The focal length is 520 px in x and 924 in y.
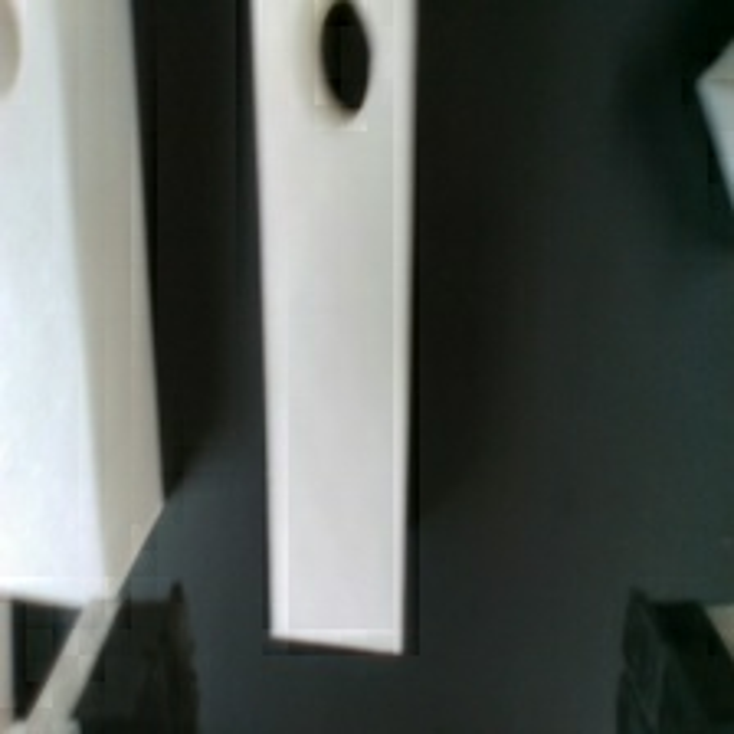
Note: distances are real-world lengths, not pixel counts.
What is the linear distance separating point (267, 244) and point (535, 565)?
0.09m

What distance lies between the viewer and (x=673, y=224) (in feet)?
0.43

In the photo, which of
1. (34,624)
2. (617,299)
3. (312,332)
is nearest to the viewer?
(312,332)

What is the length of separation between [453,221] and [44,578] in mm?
112

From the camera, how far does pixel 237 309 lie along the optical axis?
14.2 cm

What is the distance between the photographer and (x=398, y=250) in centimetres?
10.7

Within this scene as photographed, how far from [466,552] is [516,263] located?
0.05 meters

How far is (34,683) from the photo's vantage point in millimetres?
168

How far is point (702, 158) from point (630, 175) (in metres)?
0.02

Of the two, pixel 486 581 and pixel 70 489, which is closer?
pixel 70 489

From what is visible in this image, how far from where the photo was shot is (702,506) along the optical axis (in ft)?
0.47

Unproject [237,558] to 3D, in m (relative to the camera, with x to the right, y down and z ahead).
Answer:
(-0.040, 0.033, 0.155)

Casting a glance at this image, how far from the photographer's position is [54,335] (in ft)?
0.37

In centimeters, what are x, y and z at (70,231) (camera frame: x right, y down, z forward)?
(-6.4, -1.6, 11.0)

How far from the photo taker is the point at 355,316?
0.11 m

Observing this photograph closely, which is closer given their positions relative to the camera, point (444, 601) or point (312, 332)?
point (312, 332)

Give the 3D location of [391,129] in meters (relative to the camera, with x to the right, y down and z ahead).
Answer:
(0.004, -0.026, 0.103)

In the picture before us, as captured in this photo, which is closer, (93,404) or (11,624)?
(93,404)

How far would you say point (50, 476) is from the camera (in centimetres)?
12.0

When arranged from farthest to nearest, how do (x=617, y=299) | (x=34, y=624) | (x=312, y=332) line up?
(x=34, y=624), (x=617, y=299), (x=312, y=332)

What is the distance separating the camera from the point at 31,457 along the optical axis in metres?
0.12

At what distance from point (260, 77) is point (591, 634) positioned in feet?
0.41

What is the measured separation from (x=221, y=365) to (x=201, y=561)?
36 mm
